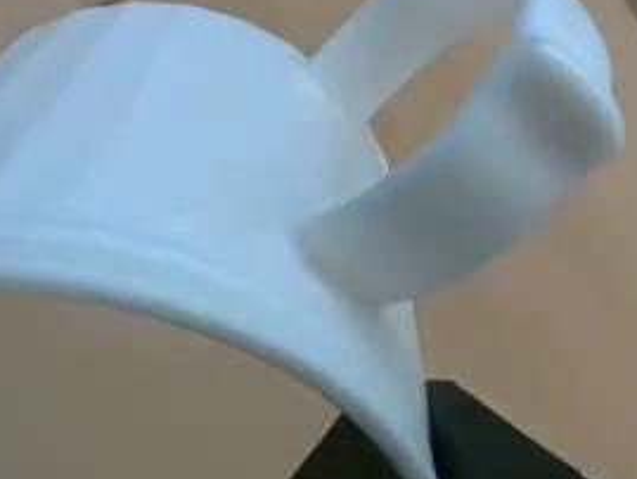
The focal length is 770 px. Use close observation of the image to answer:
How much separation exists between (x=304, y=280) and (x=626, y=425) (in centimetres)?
21.5

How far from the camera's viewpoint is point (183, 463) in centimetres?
13.5

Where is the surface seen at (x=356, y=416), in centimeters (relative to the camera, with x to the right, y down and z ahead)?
(0.4, 1.7, 7.3)

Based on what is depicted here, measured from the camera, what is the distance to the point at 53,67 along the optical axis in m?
0.106

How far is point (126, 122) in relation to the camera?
0.092 m

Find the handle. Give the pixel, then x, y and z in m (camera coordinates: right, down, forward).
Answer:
[484, 93], at (0.016, -0.014, 0.073)

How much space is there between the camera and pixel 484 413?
0.301 feet

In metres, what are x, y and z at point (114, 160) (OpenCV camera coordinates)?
(-0.022, -0.008, 0.084)

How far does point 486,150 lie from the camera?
0.243 feet

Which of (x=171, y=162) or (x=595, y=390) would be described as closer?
(x=171, y=162)

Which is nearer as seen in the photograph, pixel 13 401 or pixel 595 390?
pixel 13 401

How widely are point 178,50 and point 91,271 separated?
0.173ft

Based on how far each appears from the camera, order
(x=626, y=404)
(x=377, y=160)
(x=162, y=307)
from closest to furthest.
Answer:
(x=162, y=307), (x=377, y=160), (x=626, y=404)

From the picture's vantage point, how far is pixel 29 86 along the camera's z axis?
101 mm

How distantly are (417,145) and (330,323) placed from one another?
0.191 meters

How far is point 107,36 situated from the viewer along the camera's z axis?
114 millimetres

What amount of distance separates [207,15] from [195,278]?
0.066 metres

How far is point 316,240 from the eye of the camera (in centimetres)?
8.2
